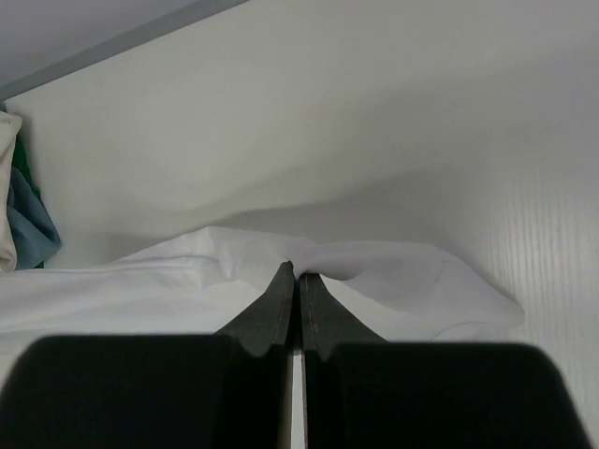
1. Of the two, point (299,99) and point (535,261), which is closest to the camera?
Point (535,261) is nearer.
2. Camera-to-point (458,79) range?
I'd say 0.302 meters.
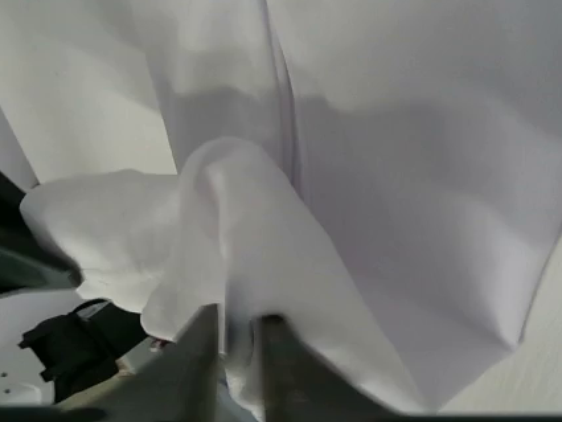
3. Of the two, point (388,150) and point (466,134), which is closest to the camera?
Point (466,134) is nearer.
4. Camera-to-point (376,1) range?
I'd say 0.168 meters.
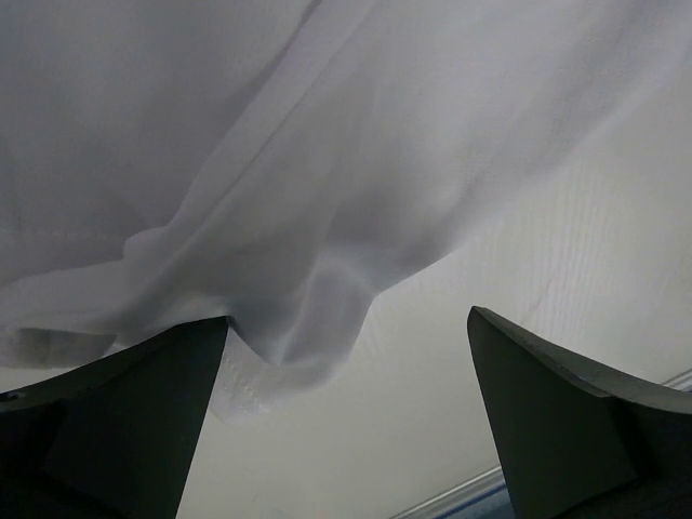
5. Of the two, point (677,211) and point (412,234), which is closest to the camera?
Point (412,234) is nearer.
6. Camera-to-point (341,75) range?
I'd say 0.101 meters.
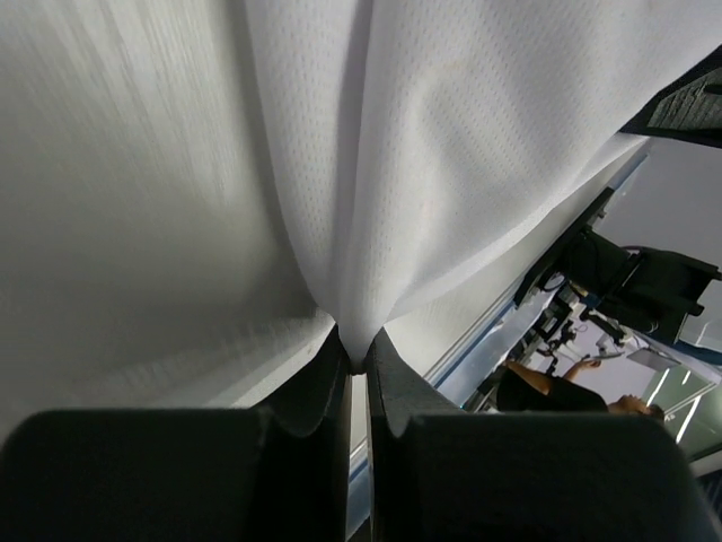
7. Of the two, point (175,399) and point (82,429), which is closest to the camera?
Point (82,429) is nearer.
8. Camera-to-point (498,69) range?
I'd say 0.112 meters.
